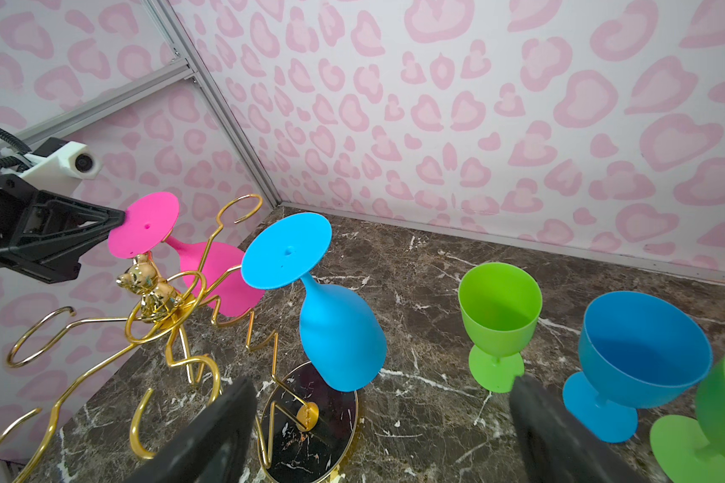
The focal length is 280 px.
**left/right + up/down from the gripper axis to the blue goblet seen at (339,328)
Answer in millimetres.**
36 millimetres left; 108 millimetres down

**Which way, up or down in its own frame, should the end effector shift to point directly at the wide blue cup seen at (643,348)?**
down

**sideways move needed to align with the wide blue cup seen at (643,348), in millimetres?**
265 millimetres right

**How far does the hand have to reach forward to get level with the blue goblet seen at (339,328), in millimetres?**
137 millimetres

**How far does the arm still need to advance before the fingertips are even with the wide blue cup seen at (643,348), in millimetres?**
139 millimetres

